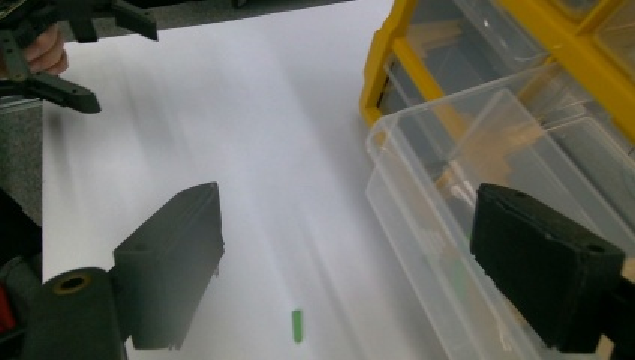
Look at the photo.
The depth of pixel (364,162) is 366 mm.
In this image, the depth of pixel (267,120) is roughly 381 mm.
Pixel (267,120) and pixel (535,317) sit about 342 mm from each other.
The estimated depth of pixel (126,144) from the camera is 348 mm.
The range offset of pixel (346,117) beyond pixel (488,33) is 206 mm.
